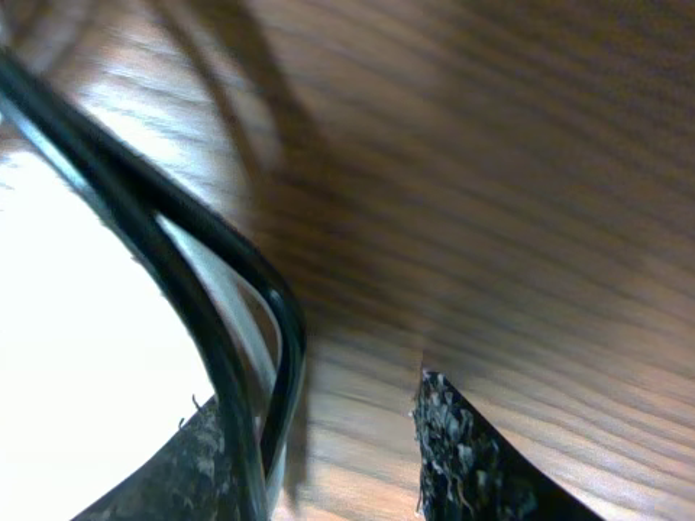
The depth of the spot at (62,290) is 8.3 cm.
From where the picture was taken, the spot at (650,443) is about 11.4 cm away.
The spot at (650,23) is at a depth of 7.9 cm.
